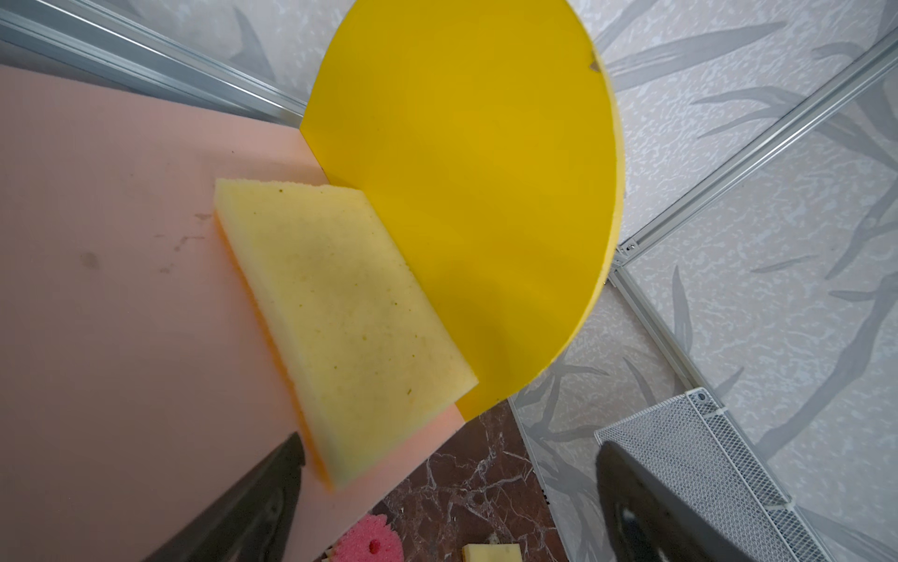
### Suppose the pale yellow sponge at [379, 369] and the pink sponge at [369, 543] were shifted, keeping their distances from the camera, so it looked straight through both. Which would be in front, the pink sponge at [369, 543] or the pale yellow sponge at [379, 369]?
the pale yellow sponge

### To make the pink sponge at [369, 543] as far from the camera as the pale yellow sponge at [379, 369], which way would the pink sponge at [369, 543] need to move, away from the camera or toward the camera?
toward the camera

